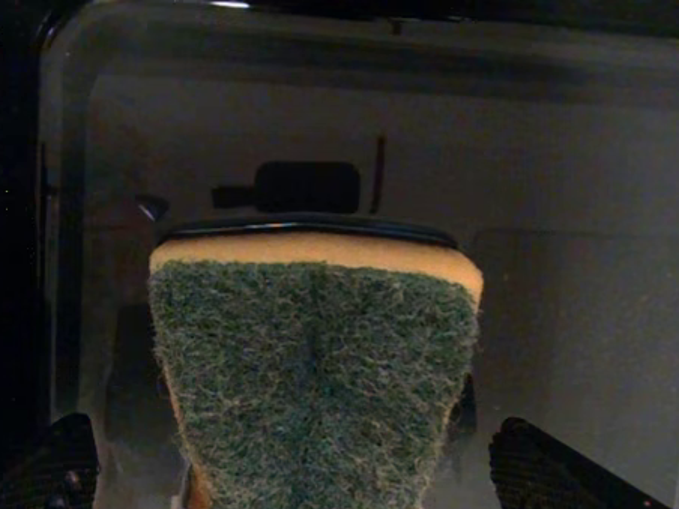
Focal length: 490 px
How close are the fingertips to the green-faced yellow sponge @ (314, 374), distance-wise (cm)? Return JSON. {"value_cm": 2}
